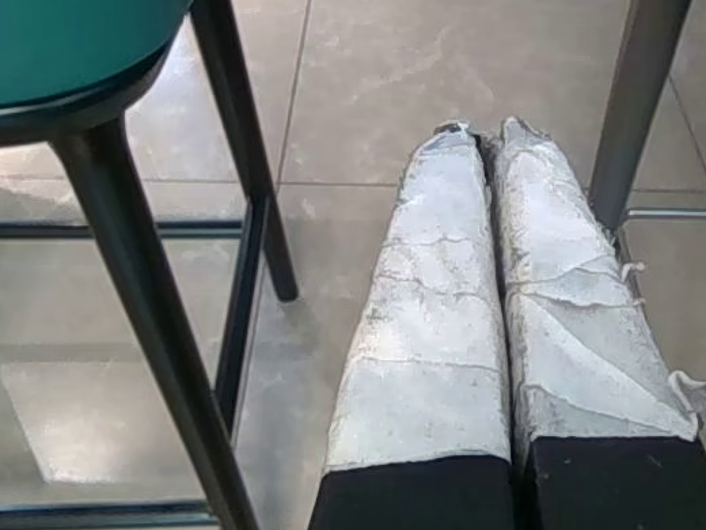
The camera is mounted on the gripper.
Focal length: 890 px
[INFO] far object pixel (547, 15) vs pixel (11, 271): pixel (547, 15)
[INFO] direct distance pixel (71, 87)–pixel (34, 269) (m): 0.717
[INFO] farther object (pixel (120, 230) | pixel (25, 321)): pixel (25, 321)
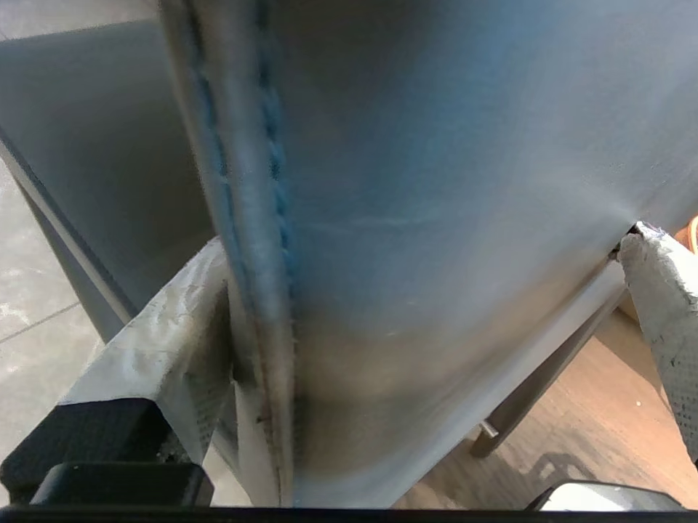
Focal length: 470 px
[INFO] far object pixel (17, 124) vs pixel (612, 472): pixel (612, 472)
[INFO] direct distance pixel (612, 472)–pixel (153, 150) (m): 0.875
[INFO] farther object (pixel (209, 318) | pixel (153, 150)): pixel (153, 150)
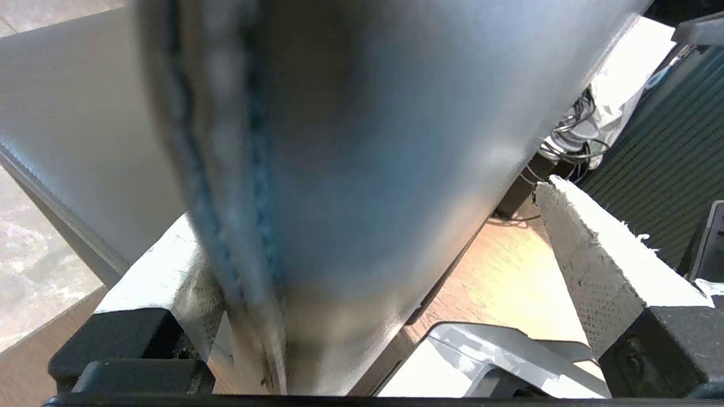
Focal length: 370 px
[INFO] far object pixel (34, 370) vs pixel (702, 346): pixel (34, 370)
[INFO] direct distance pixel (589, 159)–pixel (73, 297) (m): 1.169
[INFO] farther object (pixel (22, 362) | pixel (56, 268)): pixel (56, 268)
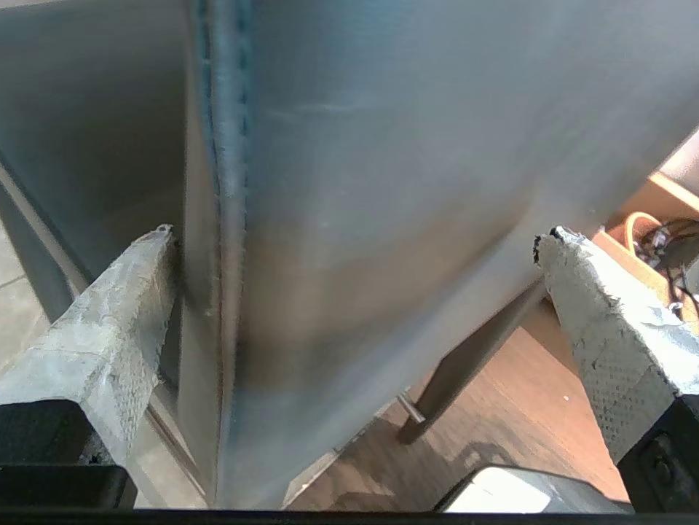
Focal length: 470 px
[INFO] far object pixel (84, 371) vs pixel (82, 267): pixel (82, 267)
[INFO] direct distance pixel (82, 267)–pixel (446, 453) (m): 0.738
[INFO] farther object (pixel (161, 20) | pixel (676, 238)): pixel (676, 238)
